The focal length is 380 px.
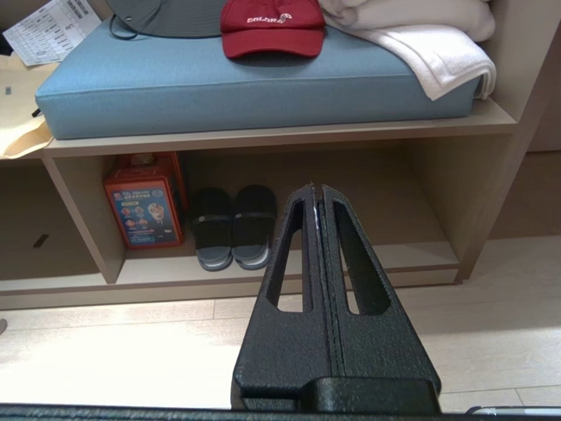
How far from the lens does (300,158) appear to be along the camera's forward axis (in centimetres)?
119.7

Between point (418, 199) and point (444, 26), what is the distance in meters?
0.481

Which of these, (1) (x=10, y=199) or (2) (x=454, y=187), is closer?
(2) (x=454, y=187)

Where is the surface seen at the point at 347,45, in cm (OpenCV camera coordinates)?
(11.6, -28.4, 65.2)

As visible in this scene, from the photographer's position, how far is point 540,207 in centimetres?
109.5

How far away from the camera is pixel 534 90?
1.954 feet

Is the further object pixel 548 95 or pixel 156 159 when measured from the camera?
pixel 156 159

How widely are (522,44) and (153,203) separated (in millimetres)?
757

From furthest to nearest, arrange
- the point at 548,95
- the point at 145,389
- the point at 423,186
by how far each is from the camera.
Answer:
the point at 423,186
the point at 145,389
the point at 548,95

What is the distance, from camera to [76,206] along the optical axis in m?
0.701

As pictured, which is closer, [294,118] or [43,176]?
[294,118]

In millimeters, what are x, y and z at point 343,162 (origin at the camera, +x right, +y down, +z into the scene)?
(196, -150, 1173)

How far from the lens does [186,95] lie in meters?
0.600

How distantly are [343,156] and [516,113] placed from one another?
0.595 metres

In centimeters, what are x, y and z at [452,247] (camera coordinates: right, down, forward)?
(40.7, 8.7, 89.1)

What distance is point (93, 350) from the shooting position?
809mm

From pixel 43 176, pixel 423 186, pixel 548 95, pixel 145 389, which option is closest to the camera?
pixel 548 95

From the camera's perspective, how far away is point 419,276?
34.82 inches

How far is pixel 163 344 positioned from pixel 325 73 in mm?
636

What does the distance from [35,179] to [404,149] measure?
1.126 meters

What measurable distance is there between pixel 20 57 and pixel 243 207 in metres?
0.624

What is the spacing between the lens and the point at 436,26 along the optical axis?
65.3cm

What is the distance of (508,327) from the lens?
82.0 centimetres
